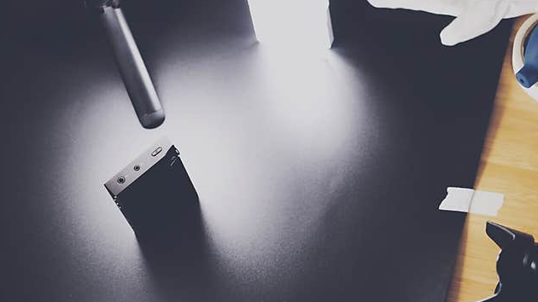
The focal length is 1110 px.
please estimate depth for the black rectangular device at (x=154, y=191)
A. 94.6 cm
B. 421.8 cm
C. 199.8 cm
A. 94.6 cm

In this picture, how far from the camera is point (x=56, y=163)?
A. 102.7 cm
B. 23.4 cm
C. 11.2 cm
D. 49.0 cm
A. 102.7 cm

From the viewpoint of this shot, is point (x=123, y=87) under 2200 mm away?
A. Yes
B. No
A. Yes

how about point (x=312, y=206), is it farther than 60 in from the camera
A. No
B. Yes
A. No

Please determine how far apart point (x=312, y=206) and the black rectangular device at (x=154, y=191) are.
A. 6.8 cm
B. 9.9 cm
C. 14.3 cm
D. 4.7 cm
C. 14.3 cm

